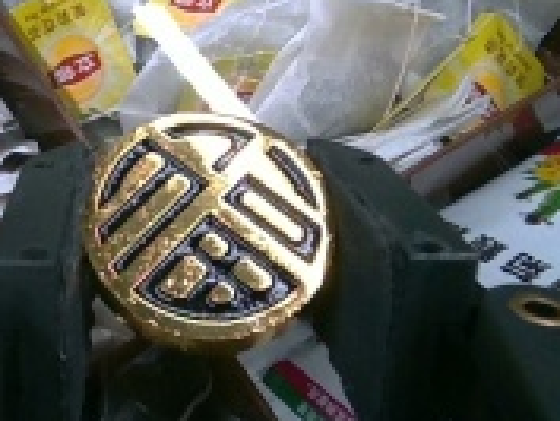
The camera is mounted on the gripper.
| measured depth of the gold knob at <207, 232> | 0.09m |
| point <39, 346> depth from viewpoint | 0.07m |
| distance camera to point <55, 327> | 0.07m |
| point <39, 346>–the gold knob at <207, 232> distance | 0.03m |
